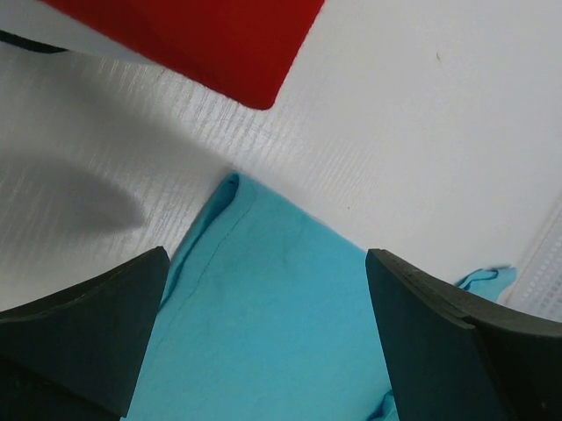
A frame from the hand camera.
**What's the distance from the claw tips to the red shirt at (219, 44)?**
~9.5cm

